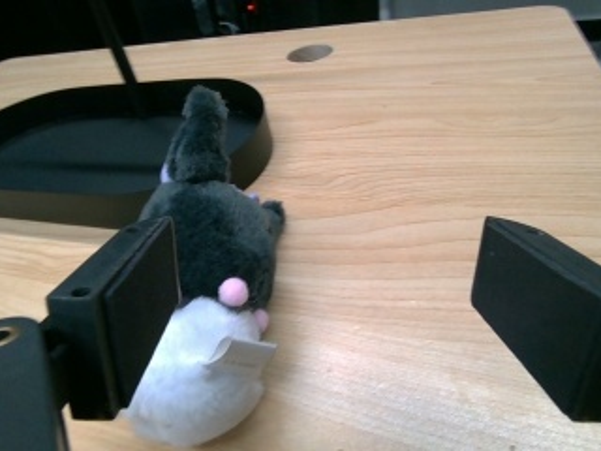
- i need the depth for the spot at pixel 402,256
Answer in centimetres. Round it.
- about 21 centimetres
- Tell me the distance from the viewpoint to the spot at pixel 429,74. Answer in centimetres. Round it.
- about 35 centimetres
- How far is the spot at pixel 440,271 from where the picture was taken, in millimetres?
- about 195 millimetres
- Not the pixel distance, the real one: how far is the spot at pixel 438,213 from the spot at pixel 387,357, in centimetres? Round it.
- about 9 centimetres
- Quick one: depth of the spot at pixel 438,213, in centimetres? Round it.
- about 22 centimetres
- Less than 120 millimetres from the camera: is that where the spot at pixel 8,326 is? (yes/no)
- yes
